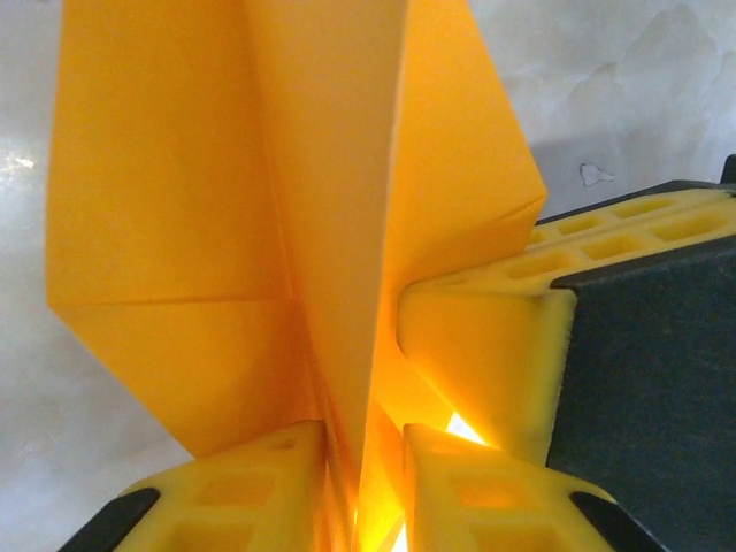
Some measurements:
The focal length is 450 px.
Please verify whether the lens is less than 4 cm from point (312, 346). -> no
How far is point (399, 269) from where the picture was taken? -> approximately 9.7 cm
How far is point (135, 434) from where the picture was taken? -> approximately 9.5 cm
